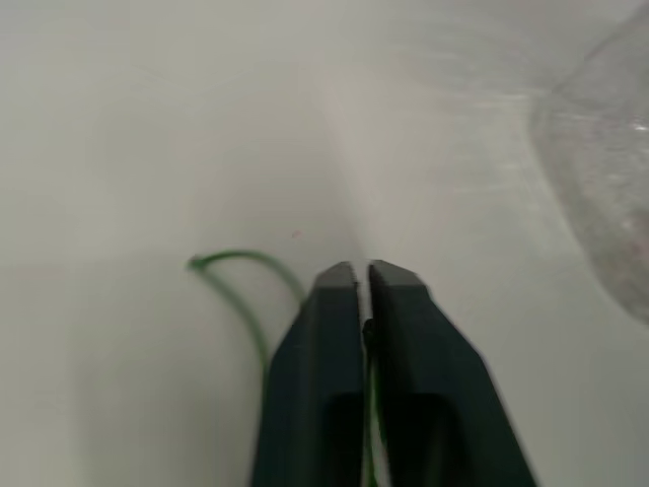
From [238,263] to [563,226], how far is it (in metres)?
0.160

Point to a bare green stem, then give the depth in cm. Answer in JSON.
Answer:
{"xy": [240, 254], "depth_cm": 12.9}

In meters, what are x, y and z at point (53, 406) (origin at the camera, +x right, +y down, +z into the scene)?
(-0.066, 0.038, 0.095)

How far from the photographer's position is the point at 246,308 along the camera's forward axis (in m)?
0.121

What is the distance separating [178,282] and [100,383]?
0.107 ft

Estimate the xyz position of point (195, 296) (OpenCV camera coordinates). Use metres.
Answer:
(-0.038, 0.015, 0.117)

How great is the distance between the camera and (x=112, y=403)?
98 mm

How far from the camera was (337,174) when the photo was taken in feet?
0.527

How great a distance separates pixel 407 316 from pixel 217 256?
0.074 metres

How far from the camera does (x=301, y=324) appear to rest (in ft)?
0.237

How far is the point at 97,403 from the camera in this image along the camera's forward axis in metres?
0.098

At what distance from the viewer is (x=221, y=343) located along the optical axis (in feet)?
0.370

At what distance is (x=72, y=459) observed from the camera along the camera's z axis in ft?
0.301

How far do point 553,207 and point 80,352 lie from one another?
0.677 feet

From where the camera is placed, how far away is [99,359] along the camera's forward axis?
102mm
